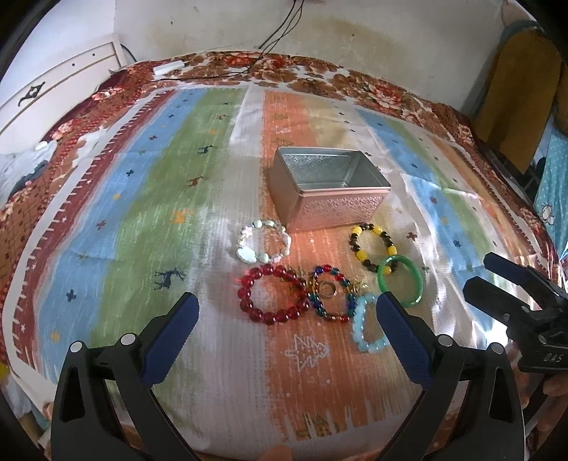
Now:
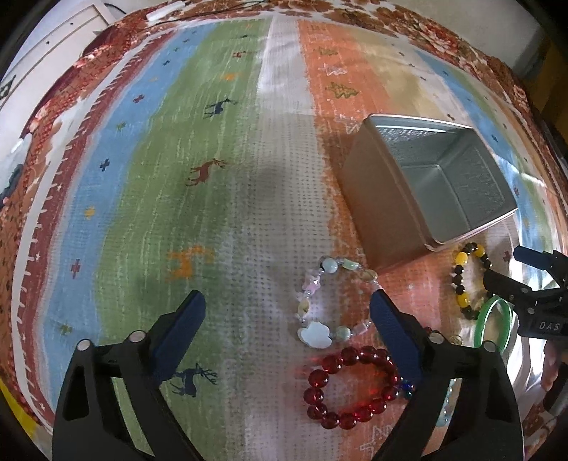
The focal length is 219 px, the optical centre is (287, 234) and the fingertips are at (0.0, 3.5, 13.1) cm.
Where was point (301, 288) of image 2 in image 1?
[241, 233]
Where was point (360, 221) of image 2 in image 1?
[278, 207]
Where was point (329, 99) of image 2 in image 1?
[272, 148]
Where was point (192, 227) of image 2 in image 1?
[186, 203]
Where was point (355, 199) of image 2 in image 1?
[276, 196]
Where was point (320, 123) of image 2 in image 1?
[263, 160]
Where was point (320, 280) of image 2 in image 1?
[251, 230]
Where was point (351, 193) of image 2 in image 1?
[274, 194]
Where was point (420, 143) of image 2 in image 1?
[322, 165]
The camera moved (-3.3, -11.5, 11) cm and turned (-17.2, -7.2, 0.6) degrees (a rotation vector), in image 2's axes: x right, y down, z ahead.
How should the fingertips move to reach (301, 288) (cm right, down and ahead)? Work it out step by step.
Match in image 1: (241, 233)
Lens distortion: small
With the camera's turn undone = (241, 233) rotated by (17.2, 7.2, -0.6) degrees = (267, 166)
Parallax in y = 166 - 288 = -122 px
Pixels from centre = 166 - 234 = -68 px
Depth = (focal length * move down - pixels from centre * move ahead) / parallax = (219 * (-11.5) - (-68) * 11) / (-122) = (-2518.5 - (-748)) / (-122) = -1770.5 / (-122) = 14.5 cm
Right of the camera = (x - centre x) * depth / focal length = (301 - 287) * 14.5 / 219 = 0.9 cm
Down from the camera = (y - centre y) * depth / focal length = (288 - 234) * 14.5 / 219 = 3.6 cm
From the fingertips = (right, down, depth) - fingertips = (0.9, 3.6, 14.5) - (0.0, 3.5, 13.1) = (0.9, 0.1, 1.4) cm
Between the fingers? maybe
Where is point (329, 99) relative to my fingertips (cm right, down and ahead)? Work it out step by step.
Match in image 1: (272, 148)
Lens distortion: too large to triangulate
Depth ~ 21.8 cm
Right of the camera ~ 4.9 cm
Down from the camera ~ -15.8 cm
From the fingertips = (right, down, depth) - fingertips = (4.9, -15.8, 21.8) - (0.0, 3.5, 13.1) = (4.9, -19.3, 8.7) cm
Between the fingers? no
